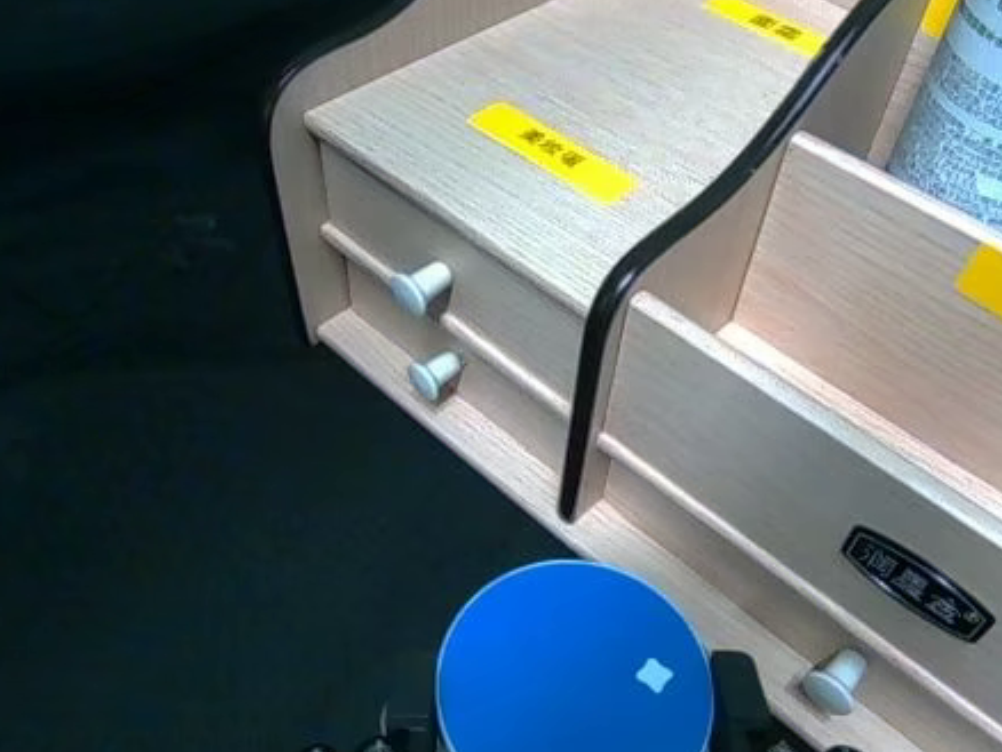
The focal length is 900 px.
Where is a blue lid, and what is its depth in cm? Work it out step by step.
Position in the image: (579, 744)
Endpoints: (438, 693), (710, 693)
Size in the image = 710 - 438 = 272 px
Actual size ~ 4.6 cm
Depth = focal length * actual size / size in the image = 900 * 4.6 / 272 = 15.2 cm
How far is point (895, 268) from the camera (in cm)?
20.6
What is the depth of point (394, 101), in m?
0.24
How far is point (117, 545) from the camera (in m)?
0.24
